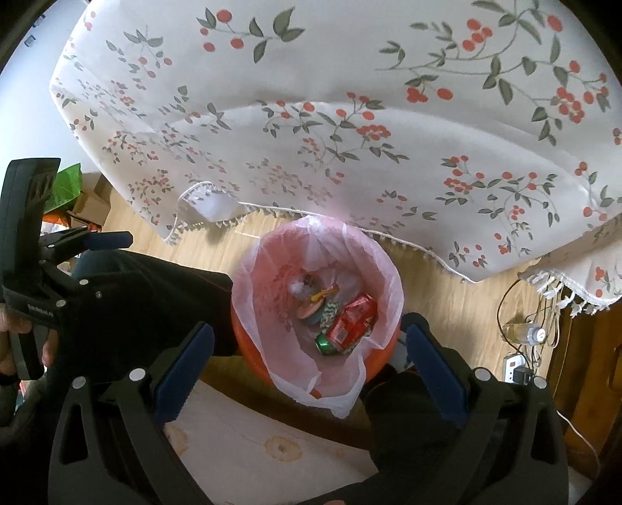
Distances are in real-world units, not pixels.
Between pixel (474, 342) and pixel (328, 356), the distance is 0.425 metres.
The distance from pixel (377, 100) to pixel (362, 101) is 0.012 metres.
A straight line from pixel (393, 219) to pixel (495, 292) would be 0.502 metres long.
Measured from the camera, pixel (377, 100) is 0.139 metres away.
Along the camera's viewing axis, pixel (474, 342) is 0.527 metres out.
